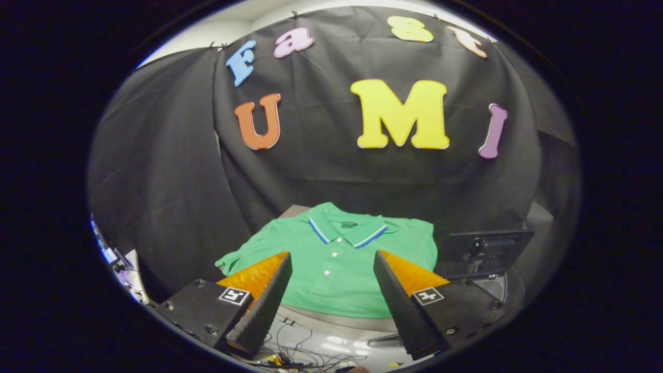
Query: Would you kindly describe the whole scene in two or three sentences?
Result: A green polo shirt is laid out on a surface in front of a gripper with two black and orange jaws. Behind it hangs a black curtain decorated with colourful letters, including a large yellow M. Some tangled cables are visible at the bottom, and a dark panel-like object stands to the right of the shirt.
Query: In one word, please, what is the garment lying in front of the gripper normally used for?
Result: Wearing
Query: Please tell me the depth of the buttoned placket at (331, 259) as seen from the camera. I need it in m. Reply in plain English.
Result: About 0.259 m.
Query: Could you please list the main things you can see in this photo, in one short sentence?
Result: I can see a polo shirt, two gripper jaws, colourful letters, a dark curtain, a dark panel-like object and some cables.
